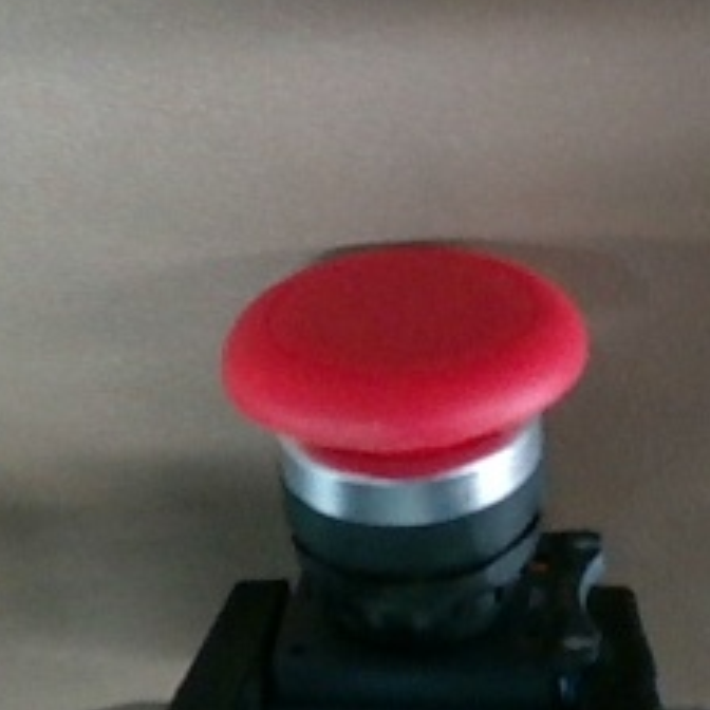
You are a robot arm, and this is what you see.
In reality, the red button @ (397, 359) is 4 centimeters wide.
